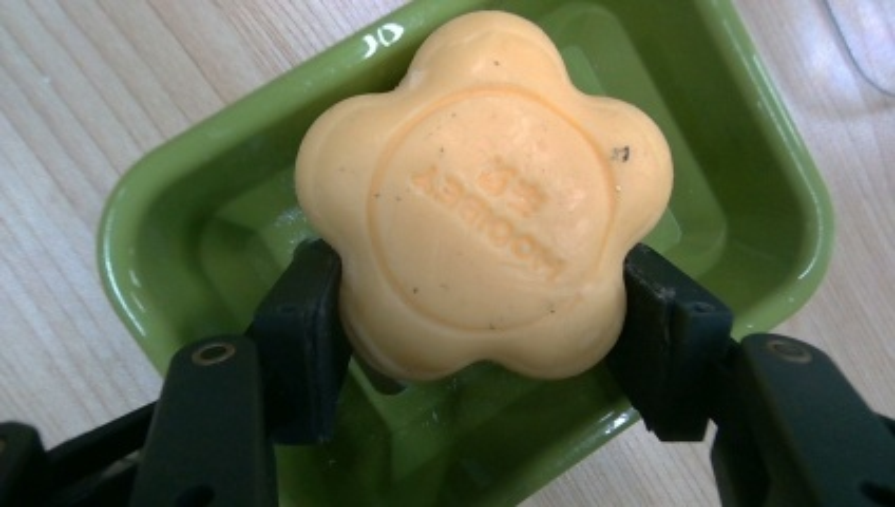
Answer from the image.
(1) Which is the more distant of the flower-shaped orange soap bar @ (482, 176) and the green dish @ (461, 442)?
Solution: The green dish
(2) In this image, is the flower-shaped orange soap bar @ (482, 176) narrower than 10cm? (Y/N)
Solution: Y
(3) In the actual world, the green dish @ (461, 442) is how far from the flower-shaped orange soap bar @ (482, 176), in cm?
Solution: 6.6cm
